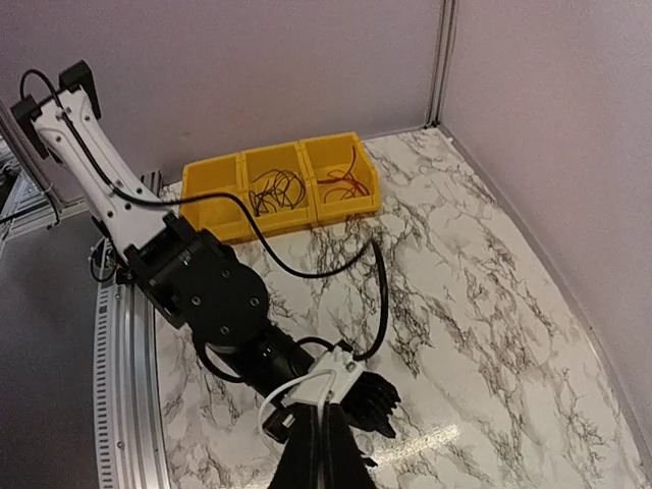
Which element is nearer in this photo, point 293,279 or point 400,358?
point 400,358

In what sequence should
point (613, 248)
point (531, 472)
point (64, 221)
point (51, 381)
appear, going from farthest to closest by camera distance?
1. point (64, 221)
2. point (51, 381)
3. point (613, 248)
4. point (531, 472)

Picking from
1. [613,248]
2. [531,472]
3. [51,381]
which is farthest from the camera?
[51,381]

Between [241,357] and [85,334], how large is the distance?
1.489 feet

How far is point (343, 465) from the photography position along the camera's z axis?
0.208 ft

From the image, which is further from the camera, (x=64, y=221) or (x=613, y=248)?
(x=64, y=221)

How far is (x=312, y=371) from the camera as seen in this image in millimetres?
277

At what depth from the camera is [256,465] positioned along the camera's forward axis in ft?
1.329

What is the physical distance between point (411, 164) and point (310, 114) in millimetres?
267

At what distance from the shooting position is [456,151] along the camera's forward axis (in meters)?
0.777

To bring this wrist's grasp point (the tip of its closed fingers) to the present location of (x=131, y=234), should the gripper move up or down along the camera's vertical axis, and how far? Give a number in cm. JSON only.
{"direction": "up", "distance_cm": 5.8}

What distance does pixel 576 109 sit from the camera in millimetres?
433

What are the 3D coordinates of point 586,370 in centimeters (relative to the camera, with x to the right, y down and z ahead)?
(44.5, 21.3, 43.7)

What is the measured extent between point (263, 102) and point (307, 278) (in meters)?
0.422

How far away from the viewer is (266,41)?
2.096 feet

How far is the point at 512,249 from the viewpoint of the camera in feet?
1.956

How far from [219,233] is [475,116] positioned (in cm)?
61.1

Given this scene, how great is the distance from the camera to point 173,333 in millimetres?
534

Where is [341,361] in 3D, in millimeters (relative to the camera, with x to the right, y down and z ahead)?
(20, 99, 280)

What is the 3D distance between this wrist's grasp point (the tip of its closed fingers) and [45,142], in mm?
346

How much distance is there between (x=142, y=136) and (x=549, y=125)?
84.4cm

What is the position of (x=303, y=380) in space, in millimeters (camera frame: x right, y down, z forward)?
(-12, 112, 269)

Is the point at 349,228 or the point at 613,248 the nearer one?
the point at 613,248

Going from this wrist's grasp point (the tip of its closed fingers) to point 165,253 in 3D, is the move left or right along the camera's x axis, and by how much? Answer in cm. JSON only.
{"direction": "left", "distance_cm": 13.2}

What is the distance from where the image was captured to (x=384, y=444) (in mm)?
415

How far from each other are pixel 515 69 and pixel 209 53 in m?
0.606

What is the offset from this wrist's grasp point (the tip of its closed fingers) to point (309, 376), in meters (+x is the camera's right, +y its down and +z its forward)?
(-0.008, 0.057, 0.176)
